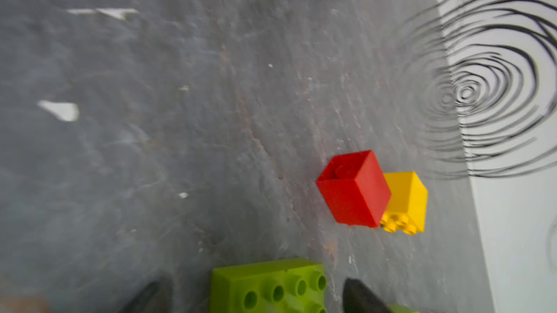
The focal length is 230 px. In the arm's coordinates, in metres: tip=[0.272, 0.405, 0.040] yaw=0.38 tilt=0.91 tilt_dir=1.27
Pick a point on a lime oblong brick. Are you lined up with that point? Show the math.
Lime oblong brick: at (267, 309)
Spot straight below the gripper: (243, 286)
Gap right in the image ≈ 0.014 m
Gap up in the image ≈ -0.012 m
Image right, in the arm's axes = (cos(yaw), sin(yaw)) = (cos(0.38), sin(0.38)) = (0.929, 0.371)
Image up, in the arm's axes = (-sin(yaw), cos(yaw)) = (-0.371, 0.929)
Move = gap right × image right + gap up × image up = 0.014 × (0.929, 0.371) + (-0.012) × (-0.371, 0.929) = (0.017, -0.006) m
New position = tip + move = (0.272, 0.405) + (0.017, -0.006) = (0.289, 0.399) m
Distance to move = √(0.017² + (-0.006)²) = 0.018 m
Lined up (within 0.02 m)? 0.018 < 0.02, so yes
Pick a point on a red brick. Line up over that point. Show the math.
Red brick: at (354, 189)
Spot straight below the gripper: (243, 286)
Gap right in the image ≈ 0.076 m
Gap up in the image ≈ 0.044 m
Image right, in the arm's axes = (cos(yaw), sin(yaw)) = (cos(0.38), sin(0.38)) = (0.929, 0.371)
Image up, in the arm's axes = (-sin(yaw), cos(yaw)) = (-0.371, 0.929)
Move = gap right × image right + gap up × image up = 0.076 × (0.929, 0.371) + 0.044 × (-0.371, 0.929) = (0.054, 0.069) m
New position = tip + move = (0.272, 0.405) + (0.054, 0.069) = (0.326, 0.474) m
Distance to move = √(0.054² + 0.069²) = 0.088 m
Lined up to begin with (within 0.02 m)? 0.088 ≥ 0.02, so no
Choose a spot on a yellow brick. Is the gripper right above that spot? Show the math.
Yellow brick: at (406, 203)
Spot straight below the gripper: (243, 286)
Gap right in the image ≈ 0.151 m
Gap up in the image ≈ 0.036 m
Image right, in the arm's axes = (cos(yaw), sin(yaw)) = (cos(0.38), sin(0.38)) = (0.929, 0.371)
Image up, in the arm's axes = (-sin(yaw), cos(yaw)) = (-0.371, 0.929)
Move = gap right × image right + gap up × image up = 0.151 × (0.929, 0.371) + 0.036 × (-0.371, 0.929) = (0.127, 0.089) m
New position = tip + move = (0.272, 0.405) + (0.127, 0.089) = (0.399, 0.494) m
Distance to move = √(0.127² + 0.089²) = 0.155 m
Lined up (within 0.02 m)? 0.155 ≥ 0.02, so no
